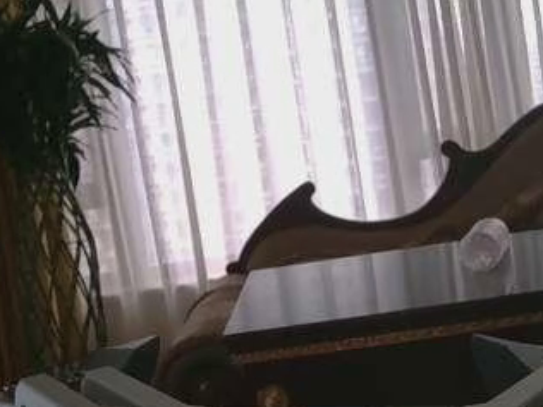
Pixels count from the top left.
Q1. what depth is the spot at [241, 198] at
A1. Maybe 309.0 cm.

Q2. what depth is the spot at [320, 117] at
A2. Maybe 305.3 cm.

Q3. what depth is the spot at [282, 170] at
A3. Maybe 307.6 cm.

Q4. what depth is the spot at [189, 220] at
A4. Maybe 309.4 cm.

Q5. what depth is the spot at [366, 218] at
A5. Maybe 308.5 cm.

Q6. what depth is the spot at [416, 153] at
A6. Maybe 306.2 cm.

